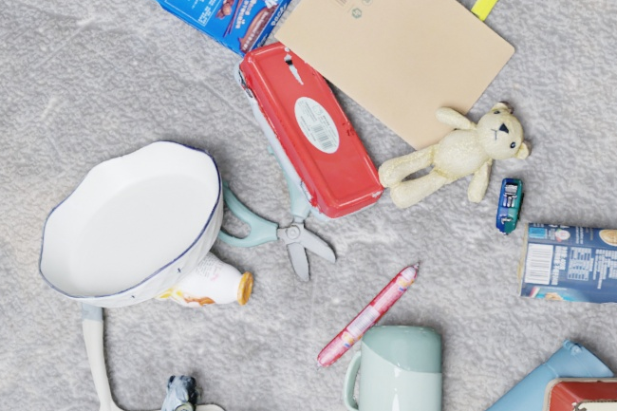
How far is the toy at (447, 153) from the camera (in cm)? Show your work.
Edge pixels: (397, 207), (508, 104)
Actual size ≈ 15.4 cm
Apparent size = √((508 - 397)² + (207 - 104)²) = 151 px
Focal length ≈ 870 px
Distance from the camera = focal length × actual size / apparent size = 870 × 15.4 / 151 = 88.7 cm
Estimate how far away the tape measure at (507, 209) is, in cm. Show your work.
Edge pixels: (514, 178), (504, 233)
Actual size ≈ 5.7 cm
Apparent size = √((514 - 504)² + (233 - 178)²) = 56 px
Distance from the camera = focal length × actual size / apparent size = 870 × 5.7 / 56 = 88.6 cm
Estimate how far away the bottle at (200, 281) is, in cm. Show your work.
Edge pixels: (157, 296), (252, 291)
Actual size ≈ 10.0 cm
Apparent size = √((252 - 157)² + (296 - 291)²) = 95 px
Distance from the camera = focal length × actual size / apparent size = 870 × 10.0 / 95 = 91.6 cm
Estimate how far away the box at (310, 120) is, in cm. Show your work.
Edge pixels: (260, 47), (357, 211)
Actual size ≈ 19.9 cm
Apparent size = √((357 - 260)² + (211 - 47)²) = 191 px
Distance from the camera = focal length × actual size / apparent size = 870 × 19.9 / 191 = 90.6 cm
